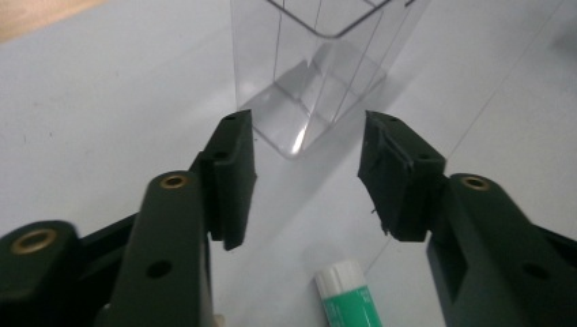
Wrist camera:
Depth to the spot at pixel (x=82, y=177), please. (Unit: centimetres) It's 18 centimetres away.
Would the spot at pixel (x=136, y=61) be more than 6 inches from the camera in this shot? yep
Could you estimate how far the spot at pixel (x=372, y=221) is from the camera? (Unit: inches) Roughly 7 inches from the viewpoint.
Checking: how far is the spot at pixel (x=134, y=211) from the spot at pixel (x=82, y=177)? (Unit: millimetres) About 41 millimetres.
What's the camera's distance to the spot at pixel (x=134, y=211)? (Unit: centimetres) The spot at pixel (x=134, y=211) sits about 17 centimetres away.
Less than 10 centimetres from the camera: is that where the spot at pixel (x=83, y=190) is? nope
